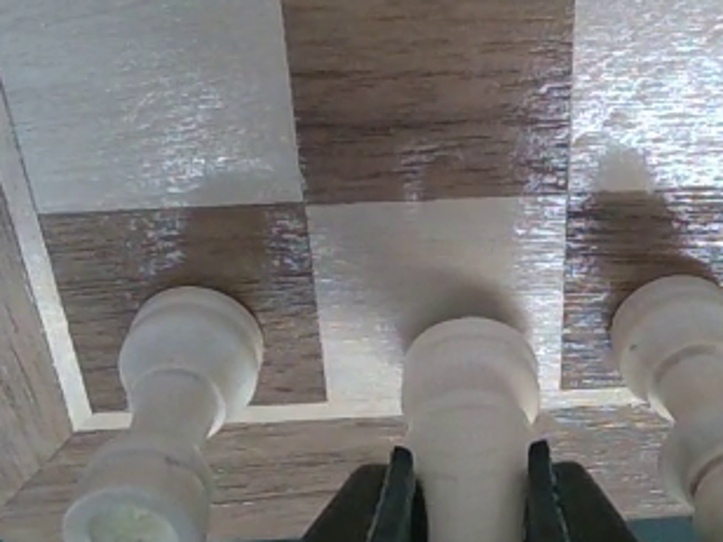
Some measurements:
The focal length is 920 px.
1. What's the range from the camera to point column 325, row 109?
about 10.1 cm
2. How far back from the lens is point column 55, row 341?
about 12.0 cm
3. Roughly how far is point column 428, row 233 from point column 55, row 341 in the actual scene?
about 4.9 cm
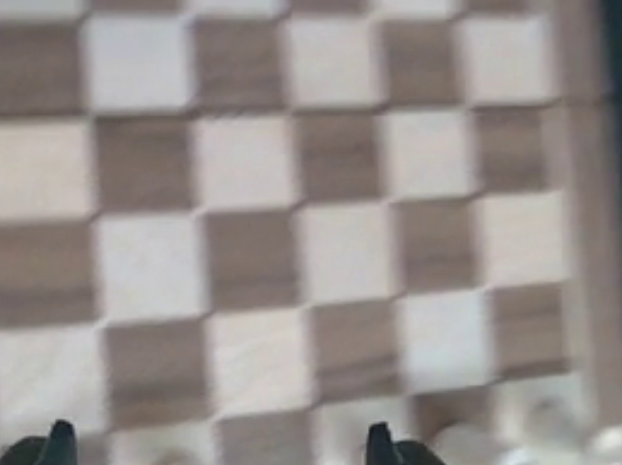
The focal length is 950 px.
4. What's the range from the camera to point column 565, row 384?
about 31.8 cm
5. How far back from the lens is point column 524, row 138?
about 31.7 cm
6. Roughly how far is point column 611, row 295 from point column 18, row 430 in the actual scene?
about 19.6 cm
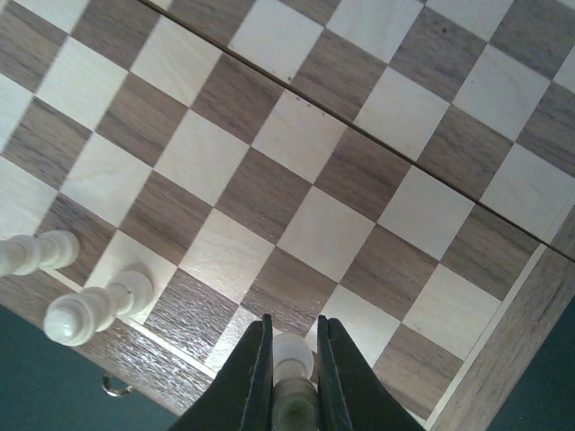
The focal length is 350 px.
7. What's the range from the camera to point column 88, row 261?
about 15.0 cm
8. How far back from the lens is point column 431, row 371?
about 14.5 cm
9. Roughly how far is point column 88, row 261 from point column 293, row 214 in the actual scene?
about 9.0 cm
